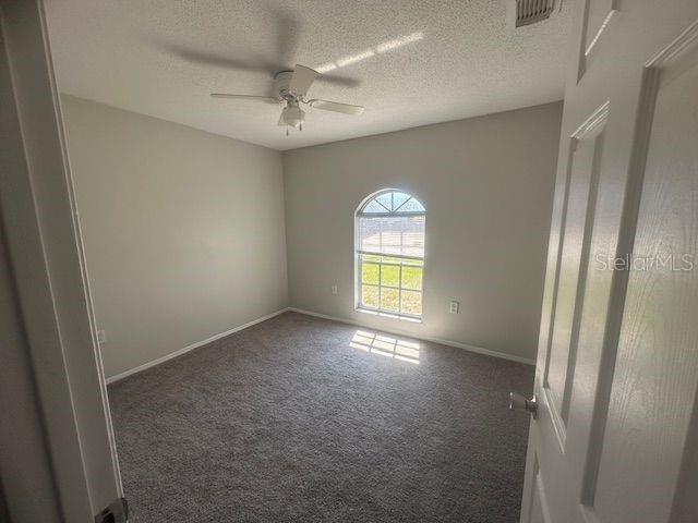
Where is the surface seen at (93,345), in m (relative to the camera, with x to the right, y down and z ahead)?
(-0.45, 0.15, 0.49)

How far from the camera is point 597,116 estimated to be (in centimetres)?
56

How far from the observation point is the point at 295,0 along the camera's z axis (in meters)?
1.26

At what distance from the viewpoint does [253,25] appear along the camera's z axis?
1420 millimetres

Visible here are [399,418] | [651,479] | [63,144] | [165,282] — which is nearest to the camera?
[651,479]

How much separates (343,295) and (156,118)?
9.44ft

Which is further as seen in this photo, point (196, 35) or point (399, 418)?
point (399, 418)

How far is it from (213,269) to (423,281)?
2.54 metres

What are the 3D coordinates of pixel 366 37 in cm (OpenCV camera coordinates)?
(10, -123, 152)

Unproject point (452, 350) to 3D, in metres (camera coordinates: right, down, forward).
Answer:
(1.16, 1.00, 3.12)

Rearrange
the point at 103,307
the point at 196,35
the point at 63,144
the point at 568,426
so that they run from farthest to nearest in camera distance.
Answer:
1. the point at 103,307
2. the point at 196,35
3. the point at 568,426
4. the point at 63,144

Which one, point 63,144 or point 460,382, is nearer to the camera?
point 63,144

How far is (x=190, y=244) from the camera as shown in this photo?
3.11 metres

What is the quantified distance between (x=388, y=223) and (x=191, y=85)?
2382mm

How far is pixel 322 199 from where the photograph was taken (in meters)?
3.85

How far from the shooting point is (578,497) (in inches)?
20.4

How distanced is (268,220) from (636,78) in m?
3.94

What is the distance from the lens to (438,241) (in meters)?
3.14

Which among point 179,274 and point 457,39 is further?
point 179,274

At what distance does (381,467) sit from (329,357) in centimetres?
137

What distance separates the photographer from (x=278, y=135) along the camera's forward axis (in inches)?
129

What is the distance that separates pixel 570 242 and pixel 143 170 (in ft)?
10.9

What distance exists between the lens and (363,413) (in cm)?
214
